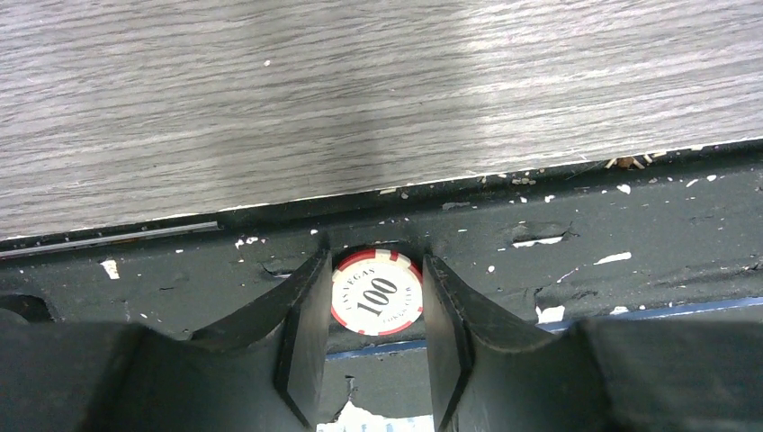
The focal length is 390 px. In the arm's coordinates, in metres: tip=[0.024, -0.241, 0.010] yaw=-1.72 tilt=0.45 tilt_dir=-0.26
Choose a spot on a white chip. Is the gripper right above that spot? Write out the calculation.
White chip: pixel (377, 301)
Spot straight below the gripper: (373, 264)
Gap right in the picture: about 0.001 m
Gap up in the picture: about -0.013 m
Picture right, in the arm's axes = (cos(yaw), sin(yaw)) = (cos(-1.72), sin(-1.72)) = (-0.149, -0.989)
Picture up, in the arm's axes = (-sin(yaw), cos(yaw)) = (0.989, -0.149)
Move = gap right * picture right + gap up * picture up = 0.001 * (-0.149, -0.989) + (-0.013) * (0.989, -0.149) = (-0.013, 0.001) m
Target = tip + move = (0.024, -0.241) + (-0.013, 0.001) = (0.011, -0.240) m
Distance to move = sqrt((-0.013)^2 + 0.001^2) = 0.013 m
Lined up (within 0.02 m)? 0.013 < 0.02, so yes
